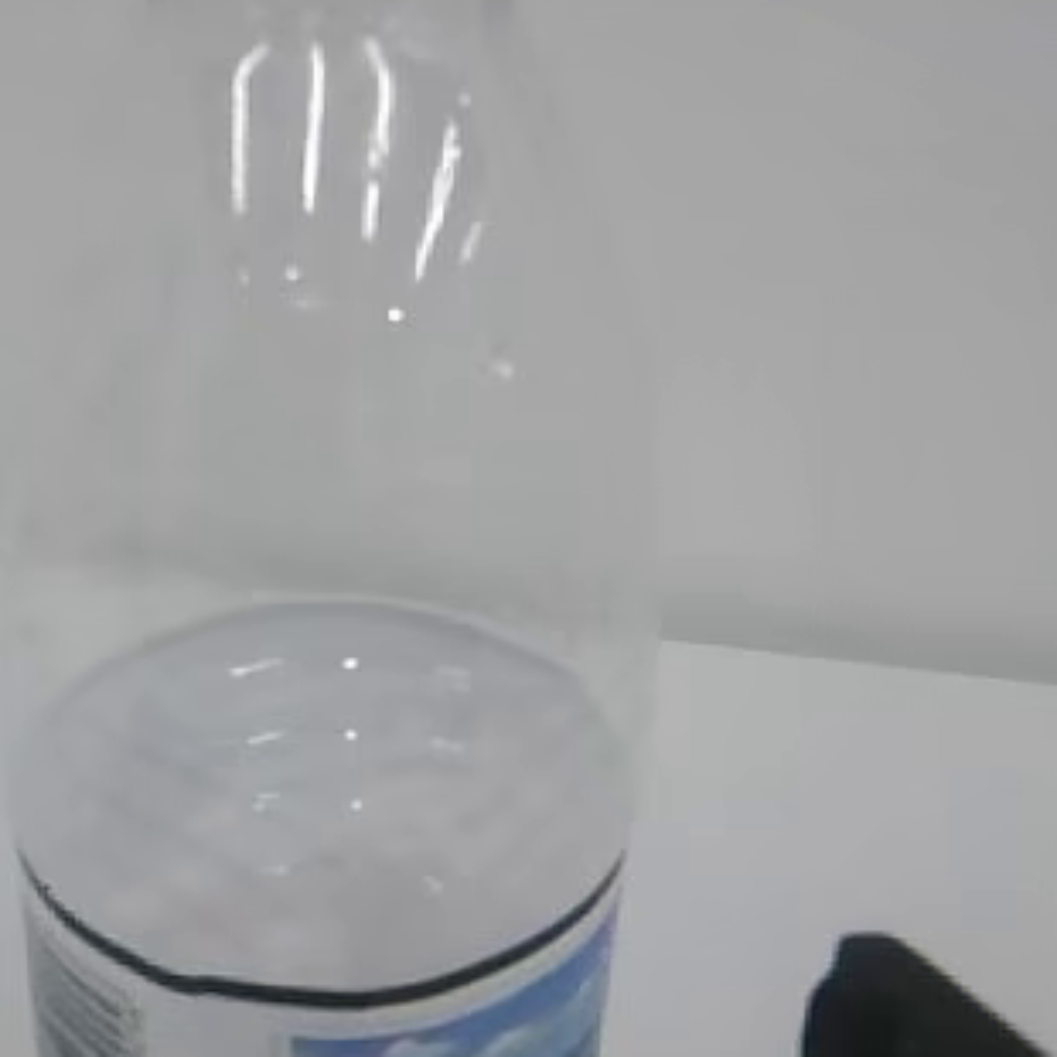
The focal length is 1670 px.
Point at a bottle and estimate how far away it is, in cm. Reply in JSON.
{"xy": [318, 550], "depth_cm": 45.5}
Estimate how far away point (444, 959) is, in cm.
14.6
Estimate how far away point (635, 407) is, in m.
0.416
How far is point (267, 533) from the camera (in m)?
0.455
